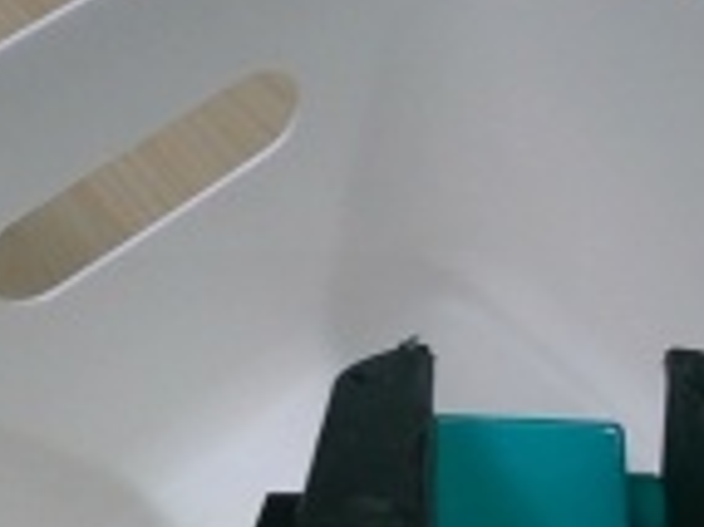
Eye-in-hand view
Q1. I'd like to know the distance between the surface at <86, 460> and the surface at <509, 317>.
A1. Roughly 12.8 cm.

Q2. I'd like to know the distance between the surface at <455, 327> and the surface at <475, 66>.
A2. Roughly 9.2 cm.

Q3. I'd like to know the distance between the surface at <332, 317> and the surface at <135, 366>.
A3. Roughly 6.5 cm.

